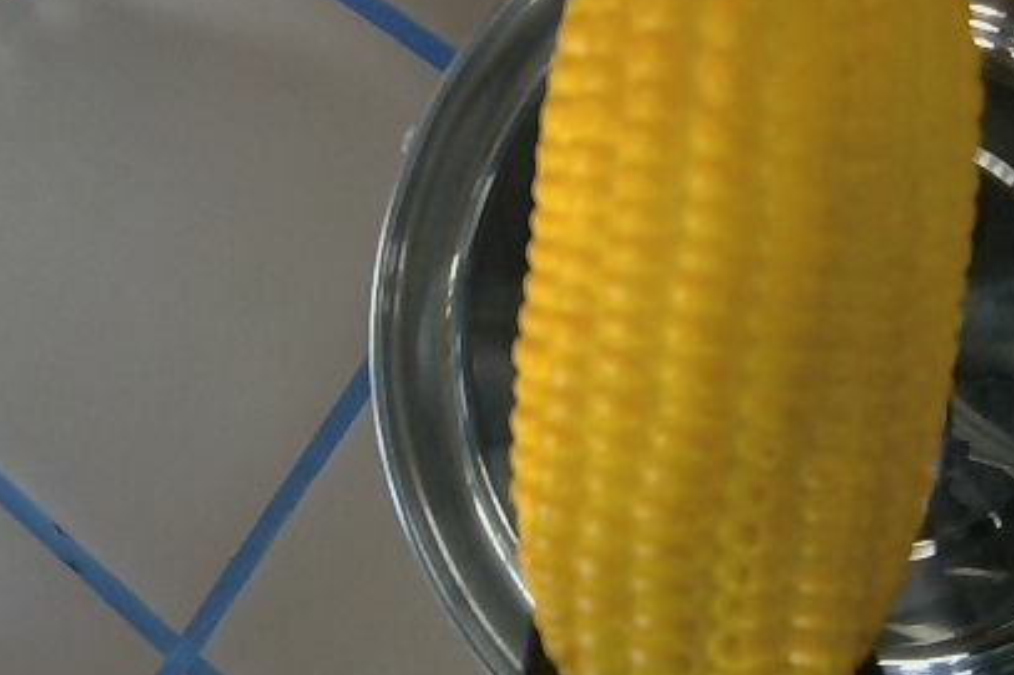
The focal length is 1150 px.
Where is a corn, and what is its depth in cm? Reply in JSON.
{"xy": [756, 188], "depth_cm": 12.3}
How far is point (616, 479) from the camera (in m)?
0.129
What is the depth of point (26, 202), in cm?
49.3
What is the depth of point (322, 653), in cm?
43.8
